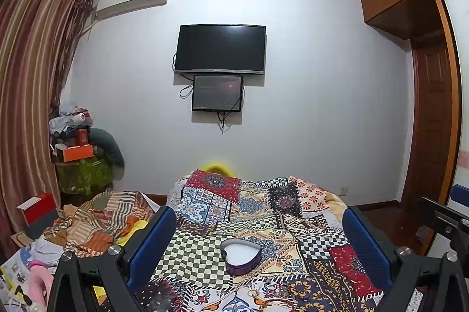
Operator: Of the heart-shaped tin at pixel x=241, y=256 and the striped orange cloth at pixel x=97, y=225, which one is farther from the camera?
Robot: The striped orange cloth.
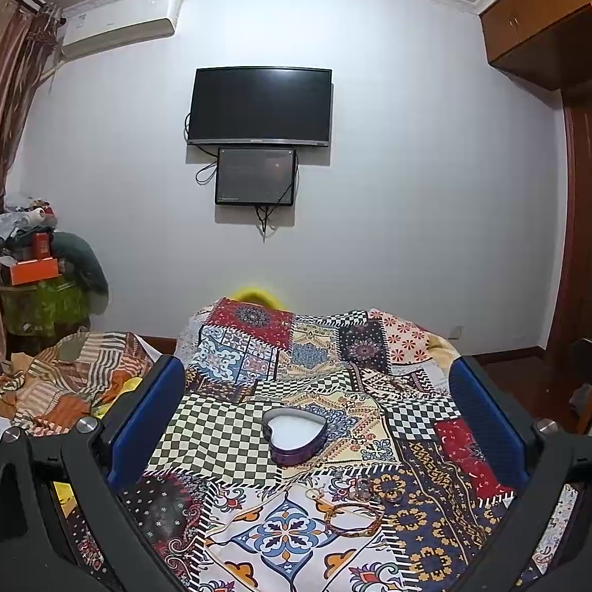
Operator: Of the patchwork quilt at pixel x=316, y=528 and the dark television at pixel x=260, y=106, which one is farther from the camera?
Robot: The dark television.
